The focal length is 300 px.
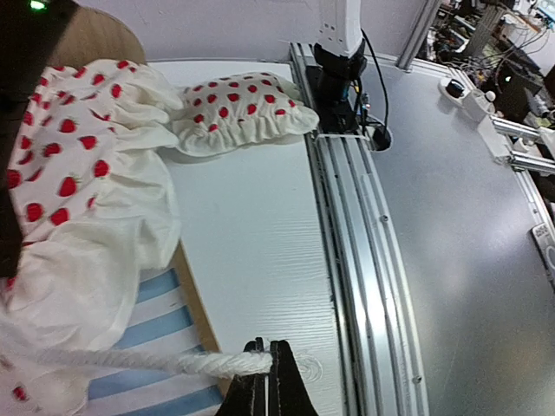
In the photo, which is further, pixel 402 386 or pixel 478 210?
pixel 478 210

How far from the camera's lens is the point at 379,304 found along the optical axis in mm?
367

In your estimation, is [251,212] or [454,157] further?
[454,157]

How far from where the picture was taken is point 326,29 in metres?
0.375

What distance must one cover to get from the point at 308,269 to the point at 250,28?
53.4 centimetres

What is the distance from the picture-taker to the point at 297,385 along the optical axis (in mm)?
67

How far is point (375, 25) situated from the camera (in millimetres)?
599

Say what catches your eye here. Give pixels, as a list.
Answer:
- white twisted cord (130, 360)

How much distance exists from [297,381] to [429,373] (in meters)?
0.378

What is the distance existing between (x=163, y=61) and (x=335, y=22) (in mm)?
426

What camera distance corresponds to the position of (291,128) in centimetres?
48.7

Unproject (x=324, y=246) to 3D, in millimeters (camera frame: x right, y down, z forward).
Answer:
(79, 62, 415)

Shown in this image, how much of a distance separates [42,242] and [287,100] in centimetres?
43.1

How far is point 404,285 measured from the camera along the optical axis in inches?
15.07

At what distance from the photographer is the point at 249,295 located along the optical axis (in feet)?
1.206

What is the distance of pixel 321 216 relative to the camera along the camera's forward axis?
44.0 centimetres

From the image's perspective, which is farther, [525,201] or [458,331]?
[525,201]

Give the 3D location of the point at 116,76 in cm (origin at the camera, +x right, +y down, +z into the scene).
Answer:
(-17.9, -14.8, 29.4)
